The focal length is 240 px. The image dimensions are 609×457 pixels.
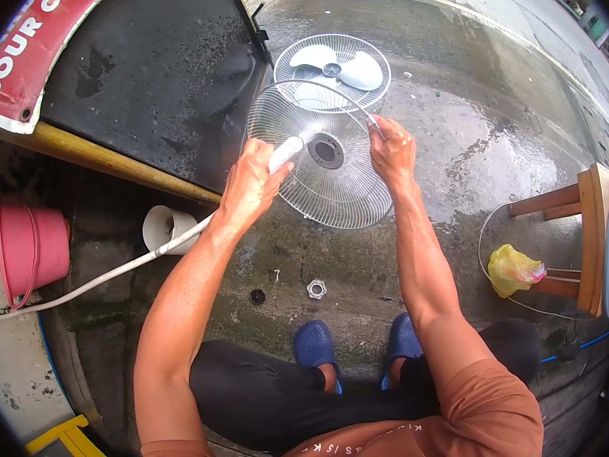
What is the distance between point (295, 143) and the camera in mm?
358

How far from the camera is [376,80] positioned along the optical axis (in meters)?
0.702

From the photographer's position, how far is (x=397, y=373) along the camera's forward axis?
0.509m

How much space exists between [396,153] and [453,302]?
25.6 cm

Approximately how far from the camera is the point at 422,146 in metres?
0.682

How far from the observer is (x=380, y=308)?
2.167 feet

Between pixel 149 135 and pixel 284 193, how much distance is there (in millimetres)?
453

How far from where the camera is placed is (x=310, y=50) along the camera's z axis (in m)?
0.733

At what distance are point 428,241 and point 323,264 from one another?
39.4 centimetres

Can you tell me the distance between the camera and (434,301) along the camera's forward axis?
312 mm

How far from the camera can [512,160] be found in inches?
23.93

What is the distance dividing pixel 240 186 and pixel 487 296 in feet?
2.719

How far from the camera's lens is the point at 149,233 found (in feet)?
2.057

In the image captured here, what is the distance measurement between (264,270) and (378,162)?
1.602 feet

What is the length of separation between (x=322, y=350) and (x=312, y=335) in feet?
0.169

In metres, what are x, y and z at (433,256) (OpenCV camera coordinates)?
(0.203, 0.045, 0.328)

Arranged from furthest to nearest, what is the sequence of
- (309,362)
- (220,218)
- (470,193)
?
(470,193) → (309,362) → (220,218)

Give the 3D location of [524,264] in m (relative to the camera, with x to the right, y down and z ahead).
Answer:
(0.640, 0.108, 0.449)

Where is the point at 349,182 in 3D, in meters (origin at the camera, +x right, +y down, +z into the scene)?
(0.137, -0.140, 0.692)

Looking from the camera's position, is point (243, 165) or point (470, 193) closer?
point (243, 165)

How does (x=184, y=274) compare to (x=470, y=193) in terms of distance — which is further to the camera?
(x=470, y=193)

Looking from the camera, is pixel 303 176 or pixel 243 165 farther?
pixel 303 176

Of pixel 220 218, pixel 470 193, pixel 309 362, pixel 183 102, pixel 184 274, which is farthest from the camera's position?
pixel 470 193
